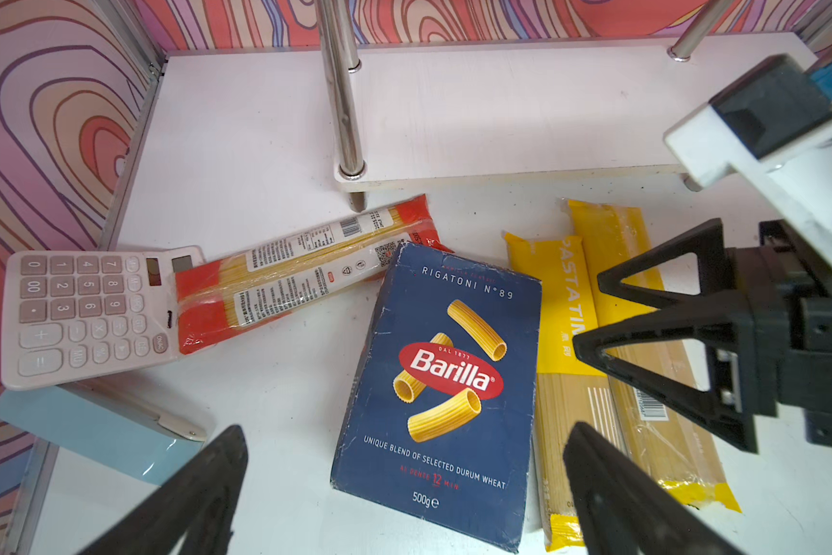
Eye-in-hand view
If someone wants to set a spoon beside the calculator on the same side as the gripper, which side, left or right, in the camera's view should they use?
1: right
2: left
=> 1
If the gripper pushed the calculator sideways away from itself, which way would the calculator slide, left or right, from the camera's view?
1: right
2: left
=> 2
